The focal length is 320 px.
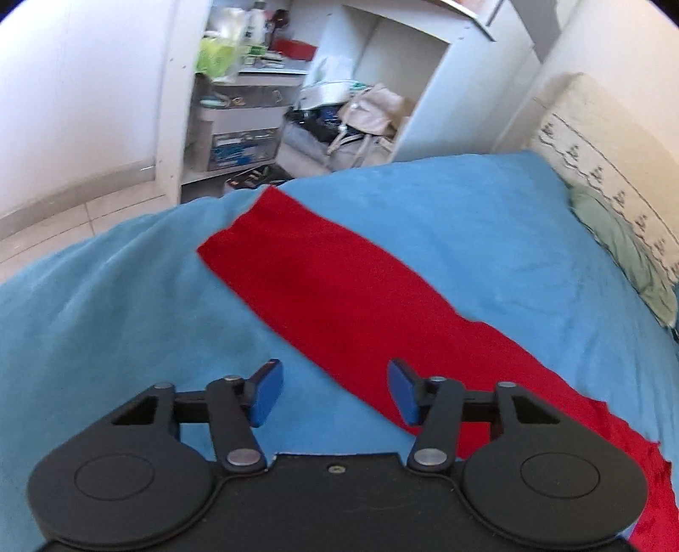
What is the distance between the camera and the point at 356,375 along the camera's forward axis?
0.182 meters

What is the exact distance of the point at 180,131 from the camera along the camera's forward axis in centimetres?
59.9

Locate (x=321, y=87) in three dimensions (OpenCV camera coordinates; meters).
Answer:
(-0.044, -0.570, 0.727)

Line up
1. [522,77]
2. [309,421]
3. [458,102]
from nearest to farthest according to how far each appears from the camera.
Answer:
[309,421] → [458,102] → [522,77]

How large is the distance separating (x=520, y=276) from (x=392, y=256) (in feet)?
0.692

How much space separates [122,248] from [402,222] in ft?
0.823

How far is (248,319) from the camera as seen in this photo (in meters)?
0.181

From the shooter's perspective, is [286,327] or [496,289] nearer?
[286,327]

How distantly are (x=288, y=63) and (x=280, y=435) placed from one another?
863 millimetres

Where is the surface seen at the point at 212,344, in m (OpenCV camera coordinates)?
(-0.069, 0.027, 0.163)

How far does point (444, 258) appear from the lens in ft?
0.980

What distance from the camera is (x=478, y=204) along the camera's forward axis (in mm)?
424

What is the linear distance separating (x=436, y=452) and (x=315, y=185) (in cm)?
27.5

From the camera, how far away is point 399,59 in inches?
26.11

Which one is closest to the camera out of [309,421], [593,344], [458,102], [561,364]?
[309,421]

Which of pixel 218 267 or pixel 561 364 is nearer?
pixel 218 267

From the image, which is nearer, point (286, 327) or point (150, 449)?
point (150, 449)

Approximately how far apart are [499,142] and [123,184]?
5.372 ft

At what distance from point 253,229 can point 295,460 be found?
7.27 inches

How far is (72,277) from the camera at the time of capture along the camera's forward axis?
15.0cm

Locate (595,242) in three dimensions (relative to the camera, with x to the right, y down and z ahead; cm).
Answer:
(84.1, -17.6, 76.6)

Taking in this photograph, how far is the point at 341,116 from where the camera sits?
737mm

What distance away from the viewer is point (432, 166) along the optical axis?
0.432 metres
